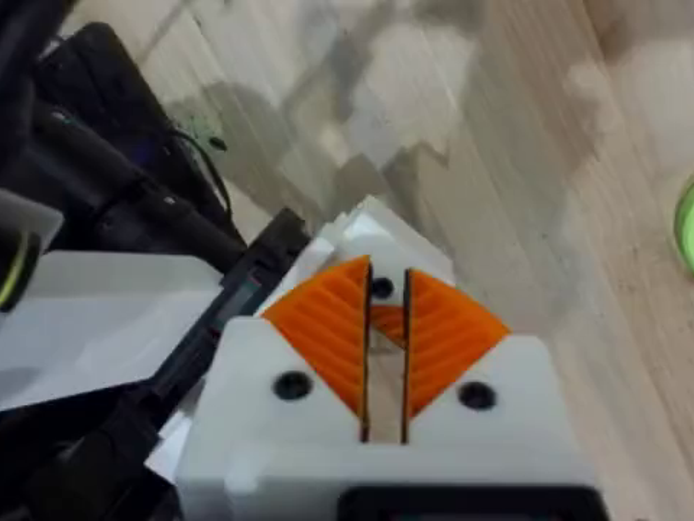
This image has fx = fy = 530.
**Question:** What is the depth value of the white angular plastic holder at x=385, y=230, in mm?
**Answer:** 214 mm.

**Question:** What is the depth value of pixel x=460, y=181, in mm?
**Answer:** 370 mm.

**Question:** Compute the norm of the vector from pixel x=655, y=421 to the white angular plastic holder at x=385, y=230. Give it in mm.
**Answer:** 328 mm.

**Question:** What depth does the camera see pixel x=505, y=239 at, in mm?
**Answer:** 378 mm.

